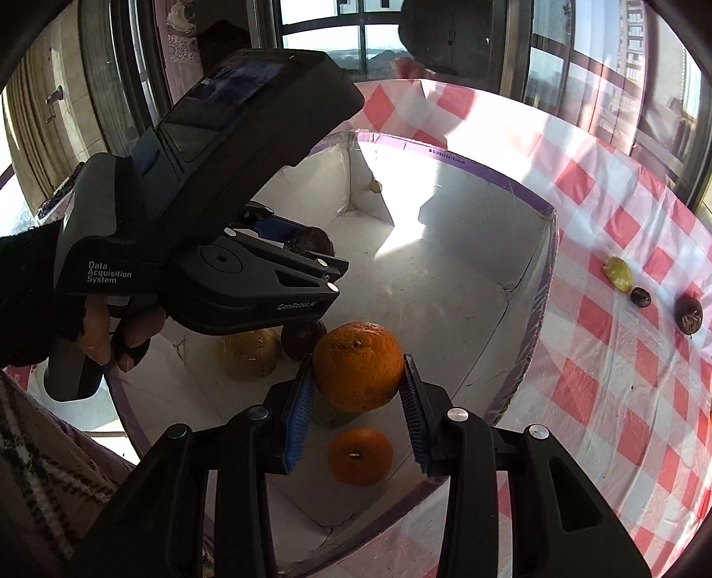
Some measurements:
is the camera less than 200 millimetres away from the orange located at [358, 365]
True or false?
true
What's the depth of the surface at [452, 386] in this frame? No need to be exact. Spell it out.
two hundred fifteen millimetres
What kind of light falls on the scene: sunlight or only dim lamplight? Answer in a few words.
Bright sunlight, with shadows
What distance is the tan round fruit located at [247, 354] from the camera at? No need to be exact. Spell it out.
two hundred fifteen millimetres
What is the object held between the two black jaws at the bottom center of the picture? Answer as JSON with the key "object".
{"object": "orange citrus fruit"}
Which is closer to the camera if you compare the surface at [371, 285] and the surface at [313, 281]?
the surface at [313, 281]
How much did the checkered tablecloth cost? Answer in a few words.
Can't tell from the photo
